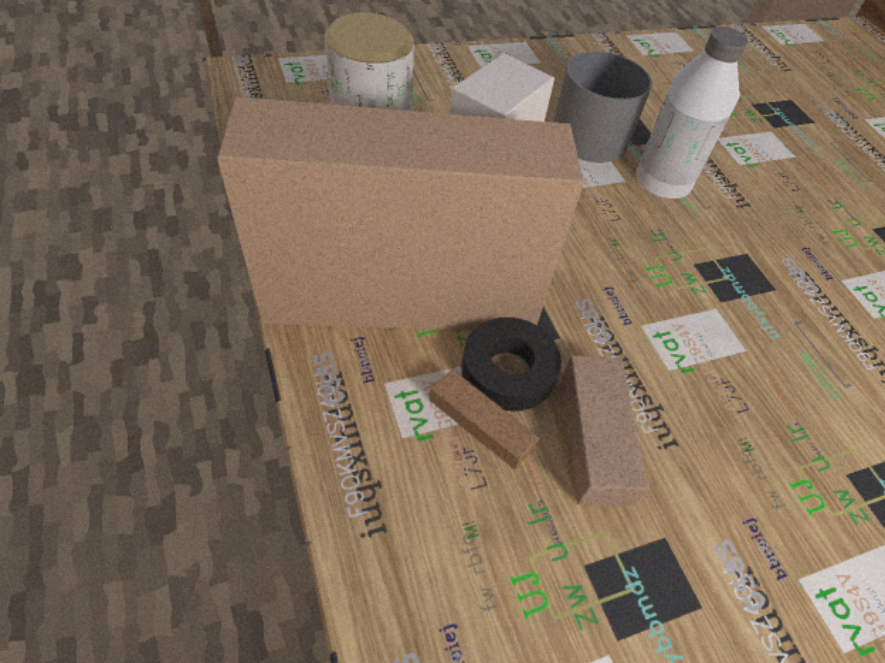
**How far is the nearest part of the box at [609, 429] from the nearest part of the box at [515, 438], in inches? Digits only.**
1

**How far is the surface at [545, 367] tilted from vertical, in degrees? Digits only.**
90

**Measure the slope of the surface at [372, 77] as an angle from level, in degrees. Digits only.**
90

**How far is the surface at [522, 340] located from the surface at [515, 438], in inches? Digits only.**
3

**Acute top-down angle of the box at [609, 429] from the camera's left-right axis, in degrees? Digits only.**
90

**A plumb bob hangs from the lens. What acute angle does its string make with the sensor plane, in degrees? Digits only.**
52

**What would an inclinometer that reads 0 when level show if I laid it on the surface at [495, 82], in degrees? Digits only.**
0

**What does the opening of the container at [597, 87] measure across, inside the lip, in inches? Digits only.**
3

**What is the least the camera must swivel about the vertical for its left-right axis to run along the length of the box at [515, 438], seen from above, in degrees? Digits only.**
42

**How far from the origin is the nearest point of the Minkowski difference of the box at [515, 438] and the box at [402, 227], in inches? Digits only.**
2

